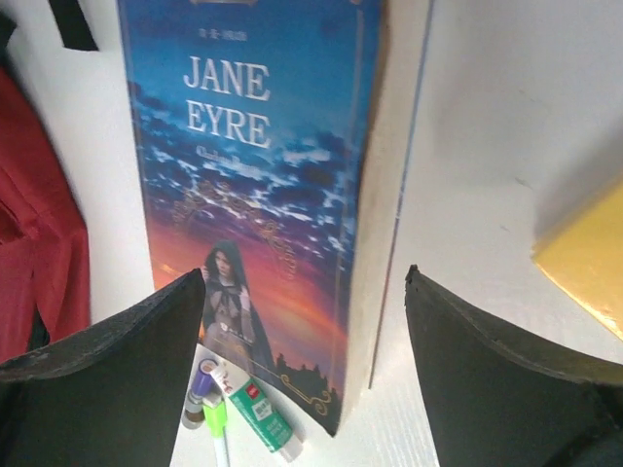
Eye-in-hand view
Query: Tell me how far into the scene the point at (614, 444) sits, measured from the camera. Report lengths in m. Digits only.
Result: 0.054
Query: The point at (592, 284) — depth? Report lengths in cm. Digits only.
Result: 14.7
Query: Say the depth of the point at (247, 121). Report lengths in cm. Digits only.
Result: 17.2
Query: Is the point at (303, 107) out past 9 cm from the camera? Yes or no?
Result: yes
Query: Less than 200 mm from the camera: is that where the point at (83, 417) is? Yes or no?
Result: yes
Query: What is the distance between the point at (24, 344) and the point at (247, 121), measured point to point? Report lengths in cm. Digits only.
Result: 30.7
